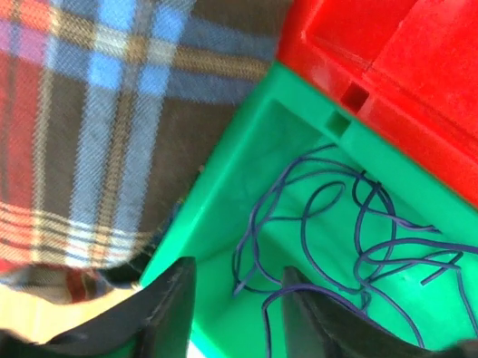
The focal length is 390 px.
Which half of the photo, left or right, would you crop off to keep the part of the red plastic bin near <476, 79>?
Left
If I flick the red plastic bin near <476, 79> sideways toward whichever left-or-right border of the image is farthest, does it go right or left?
Left
